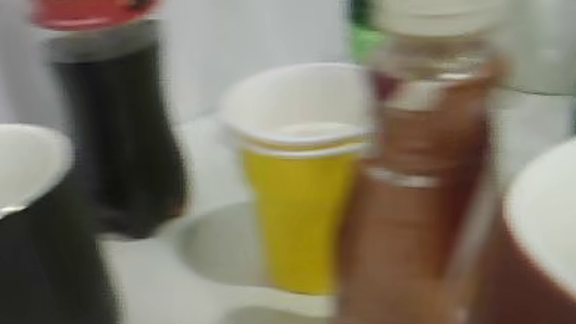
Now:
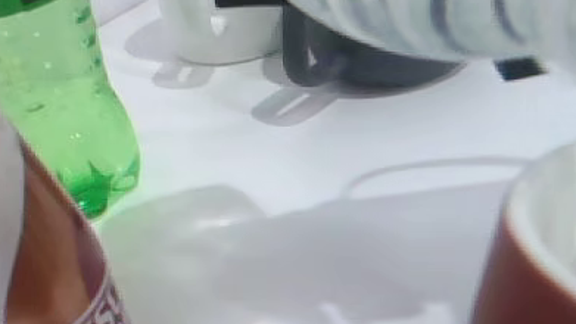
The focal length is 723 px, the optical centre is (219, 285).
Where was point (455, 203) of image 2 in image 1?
out of view
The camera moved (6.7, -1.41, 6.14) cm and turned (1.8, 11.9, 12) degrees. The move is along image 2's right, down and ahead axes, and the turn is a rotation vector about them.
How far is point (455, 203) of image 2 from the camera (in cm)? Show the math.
Match in image 1: out of view, so can't triangulate
Estimated depth ≈ 29.0 cm
